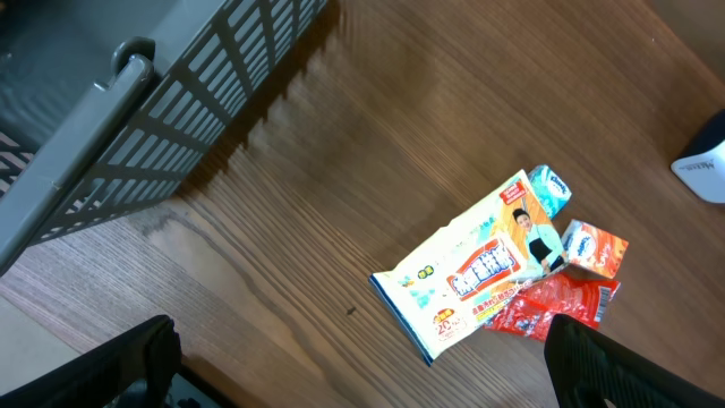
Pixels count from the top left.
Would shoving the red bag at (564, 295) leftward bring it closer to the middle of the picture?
yes
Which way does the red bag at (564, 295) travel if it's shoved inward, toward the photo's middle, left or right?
left
